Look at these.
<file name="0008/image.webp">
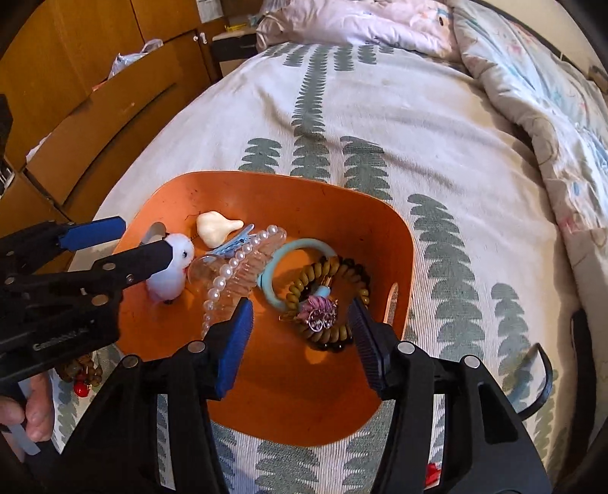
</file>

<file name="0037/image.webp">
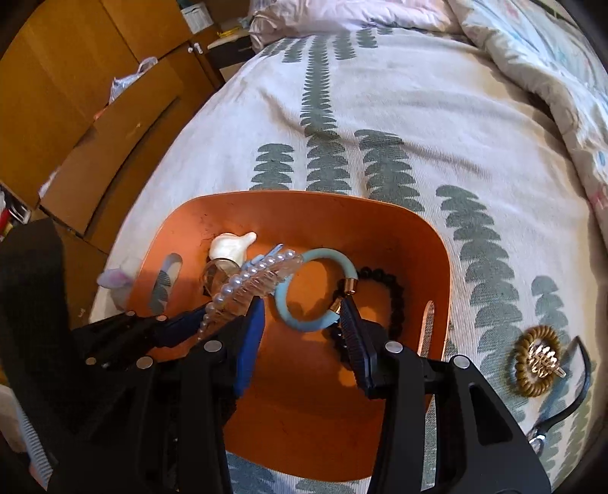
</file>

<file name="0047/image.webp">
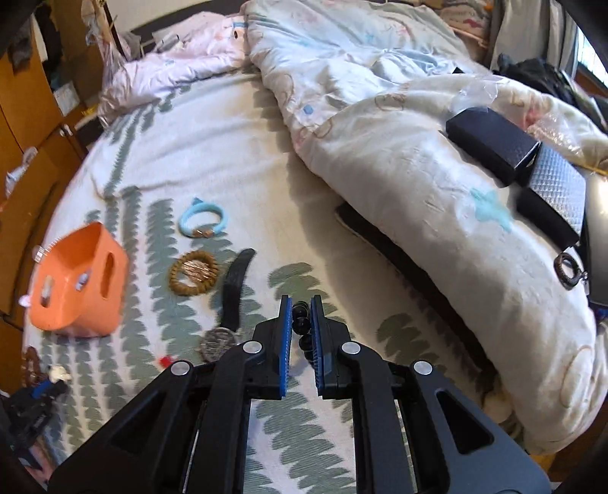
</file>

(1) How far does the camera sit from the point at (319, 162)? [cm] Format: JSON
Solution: {"result_cm": 27.9}
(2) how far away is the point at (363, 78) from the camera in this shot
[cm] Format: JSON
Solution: {"result_cm": 35.1}
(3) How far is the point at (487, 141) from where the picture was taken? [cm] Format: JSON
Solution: {"result_cm": 16.0}
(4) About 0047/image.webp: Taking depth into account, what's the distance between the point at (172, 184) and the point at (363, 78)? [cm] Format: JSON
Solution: {"result_cm": 39.0}
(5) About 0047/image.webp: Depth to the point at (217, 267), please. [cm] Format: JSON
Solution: {"result_cm": 23.9}
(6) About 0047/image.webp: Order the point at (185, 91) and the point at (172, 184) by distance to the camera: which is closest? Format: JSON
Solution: {"result": "point at (172, 184)"}
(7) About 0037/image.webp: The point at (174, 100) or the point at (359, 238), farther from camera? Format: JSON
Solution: {"result": "point at (174, 100)"}
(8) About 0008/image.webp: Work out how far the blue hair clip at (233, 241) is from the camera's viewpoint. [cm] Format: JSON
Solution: {"result_cm": 20.2}
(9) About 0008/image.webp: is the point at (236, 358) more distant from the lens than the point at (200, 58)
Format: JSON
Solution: {"result": false}
